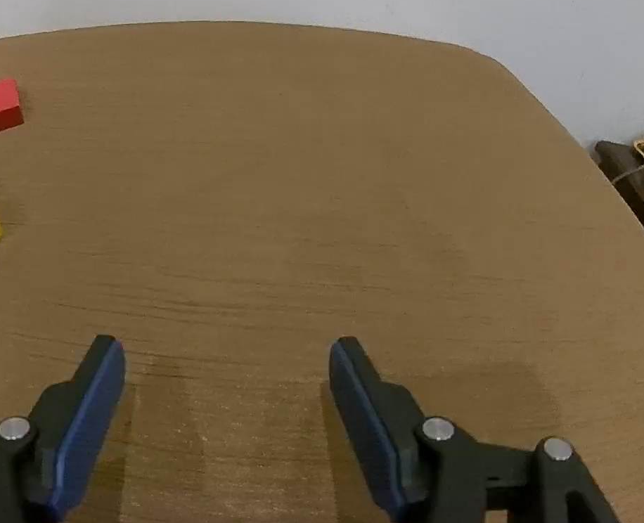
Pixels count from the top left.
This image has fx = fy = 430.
lens-to-pixel [103, 408] distance: 9.3 cm
nearest to cam (pixel [572, 192]|pixel [462, 336]): Pixel [462, 336]
pixel [557, 64]/pixel [503, 236] farther from lens: Pixel [557, 64]
pixel [503, 236] → pixel [462, 336] length: 7.8 cm
depth to pixel [376, 92]: 32.9 cm
camera depth of pixel [41, 55]: 31.6 cm
3D dist pixel [103, 408] to pixel [557, 64]: 65.4 cm
3D distance between pixel [41, 55] and pixel [572, 192]: 47.8 cm
